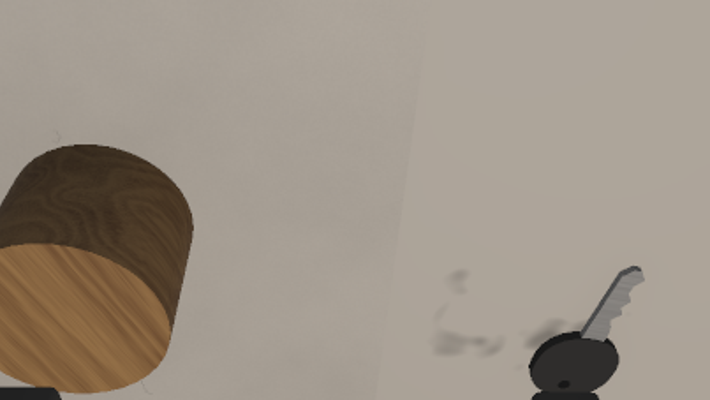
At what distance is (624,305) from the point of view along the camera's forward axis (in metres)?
0.214

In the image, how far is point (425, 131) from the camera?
0.588 feet

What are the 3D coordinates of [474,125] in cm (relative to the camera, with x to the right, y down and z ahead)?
(2.9, -1.8, 17.9)

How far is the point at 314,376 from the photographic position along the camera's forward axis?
231 mm

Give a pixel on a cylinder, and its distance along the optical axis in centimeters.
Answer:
(78, 272), 15.1 centimeters

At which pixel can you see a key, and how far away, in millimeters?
(587, 346), 223 millimeters

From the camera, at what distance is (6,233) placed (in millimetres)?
151

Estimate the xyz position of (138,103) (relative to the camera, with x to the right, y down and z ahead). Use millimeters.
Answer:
(-51, -23, 171)

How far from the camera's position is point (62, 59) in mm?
164

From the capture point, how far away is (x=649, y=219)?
198 millimetres

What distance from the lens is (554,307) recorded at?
217 mm

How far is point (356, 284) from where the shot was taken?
20.8 centimetres
